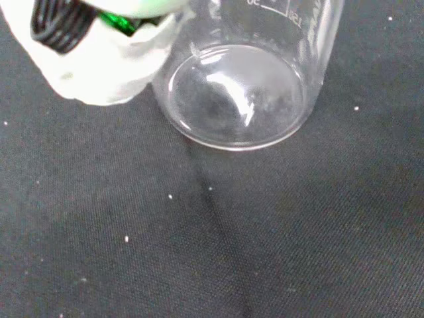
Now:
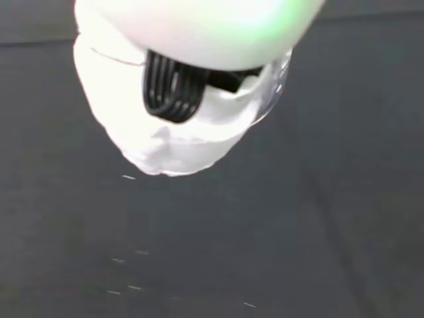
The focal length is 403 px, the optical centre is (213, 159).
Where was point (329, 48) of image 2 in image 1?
out of view
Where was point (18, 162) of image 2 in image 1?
out of view
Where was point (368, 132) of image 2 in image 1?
out of view
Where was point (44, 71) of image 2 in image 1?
out of view
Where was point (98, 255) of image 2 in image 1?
out of view
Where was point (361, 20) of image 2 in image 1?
out of view
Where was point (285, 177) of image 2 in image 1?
out of view
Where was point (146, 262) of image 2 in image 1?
out of view
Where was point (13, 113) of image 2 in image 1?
out of view
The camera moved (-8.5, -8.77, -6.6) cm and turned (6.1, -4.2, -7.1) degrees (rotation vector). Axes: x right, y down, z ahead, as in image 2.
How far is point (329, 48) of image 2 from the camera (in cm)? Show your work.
In image 1: out of view, so can't triangulate
Depth by eye: about 42.2 cm
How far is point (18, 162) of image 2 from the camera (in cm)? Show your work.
In image 1: out of view, so can't triangulate
Depth by eye: about 31.2 cm
